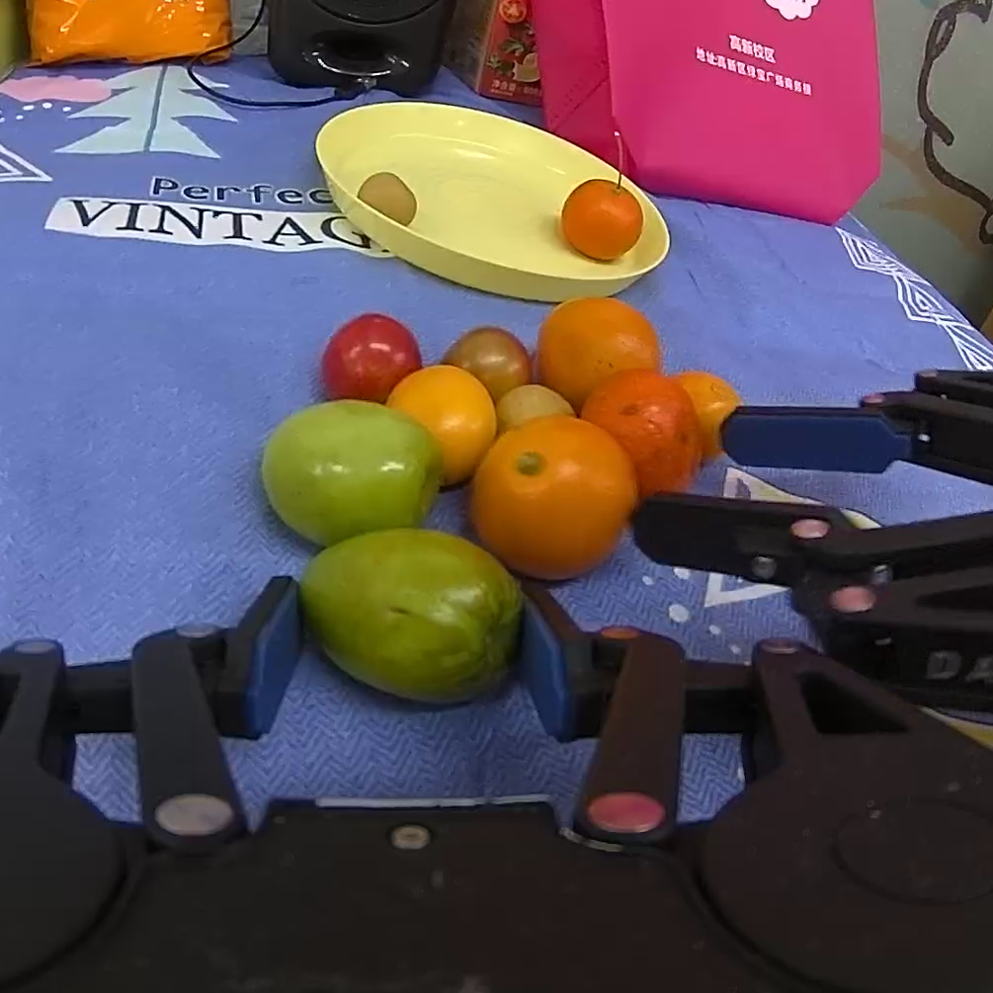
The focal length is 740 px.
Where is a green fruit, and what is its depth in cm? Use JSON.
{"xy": [420, 614], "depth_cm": 13.2}
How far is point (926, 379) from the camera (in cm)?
18.6
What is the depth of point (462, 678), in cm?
13.3
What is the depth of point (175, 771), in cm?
6.6
